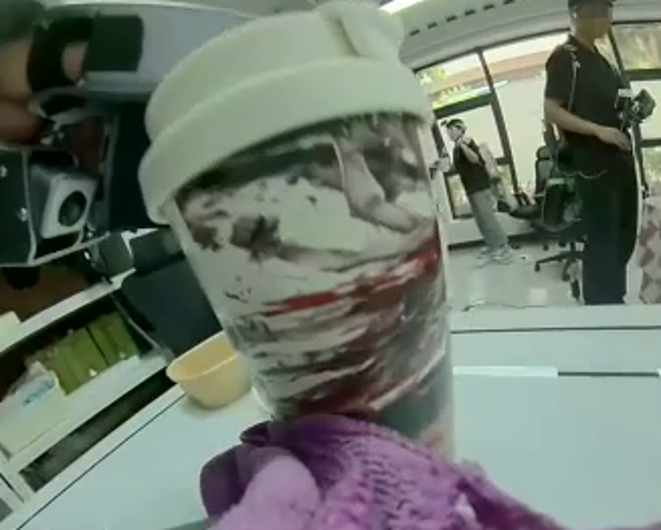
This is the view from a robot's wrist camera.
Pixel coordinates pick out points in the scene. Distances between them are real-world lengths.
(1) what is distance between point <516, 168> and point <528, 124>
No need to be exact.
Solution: 64 centimetres
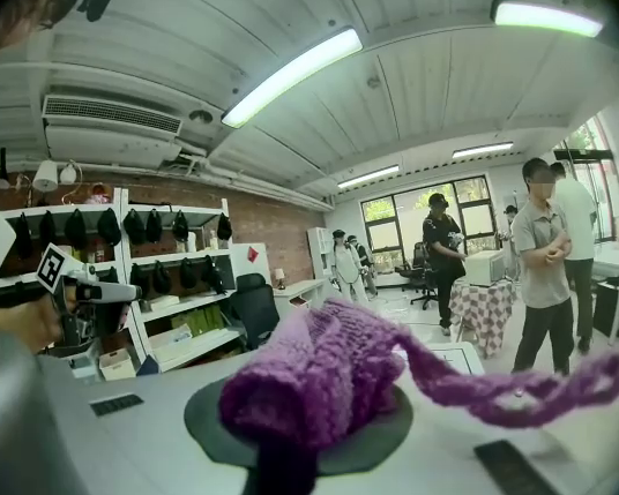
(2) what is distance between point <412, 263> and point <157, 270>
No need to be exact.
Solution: 537 centimetres
